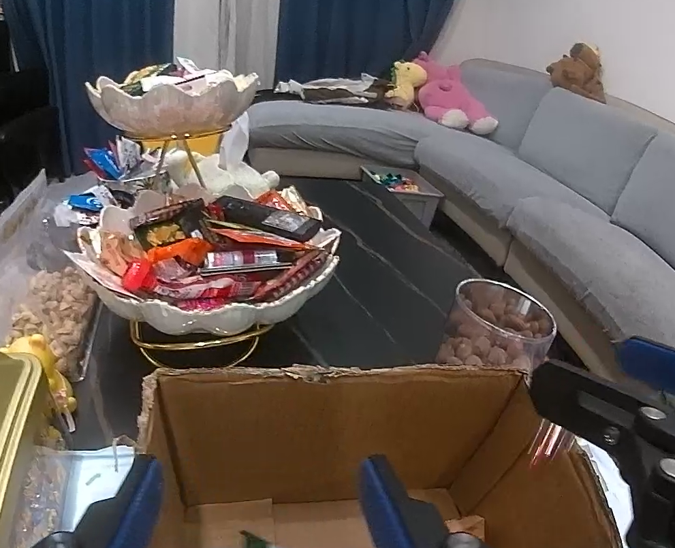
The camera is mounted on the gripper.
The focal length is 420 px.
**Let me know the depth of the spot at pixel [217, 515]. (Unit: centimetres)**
26 cm

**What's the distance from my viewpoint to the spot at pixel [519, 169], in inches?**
62 in

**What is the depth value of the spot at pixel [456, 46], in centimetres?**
255 cm

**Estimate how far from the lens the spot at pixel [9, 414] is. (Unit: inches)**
8 in

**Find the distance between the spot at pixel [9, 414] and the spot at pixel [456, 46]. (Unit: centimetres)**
310 cm

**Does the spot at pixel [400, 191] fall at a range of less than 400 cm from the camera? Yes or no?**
yes

